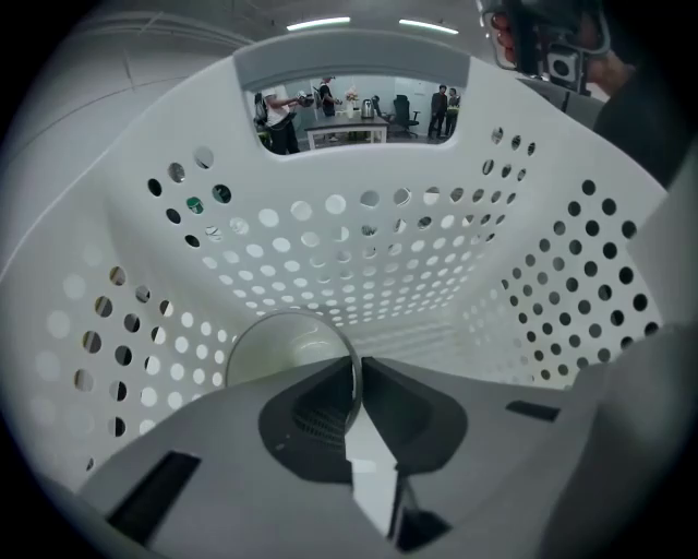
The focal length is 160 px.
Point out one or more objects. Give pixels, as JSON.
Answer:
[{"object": "cup", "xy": [285, 347]}]

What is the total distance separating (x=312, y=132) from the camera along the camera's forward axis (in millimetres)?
1139
